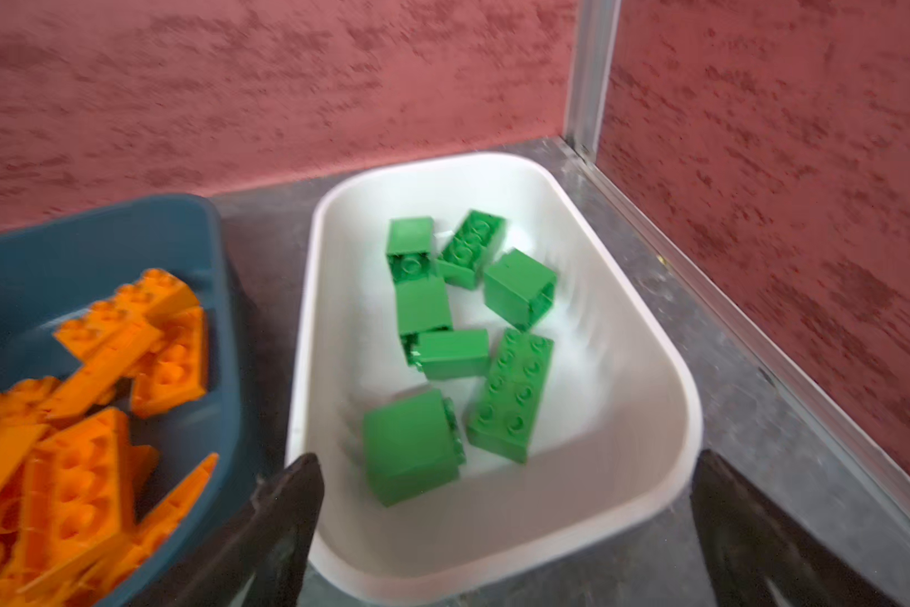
- the white container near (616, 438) L-R distance from jaws: Right 6.4 cm.
- end effector to the white container axial: 7.9 cm.
- fingertips → the green brick near (501, 424): 10.1 cm.
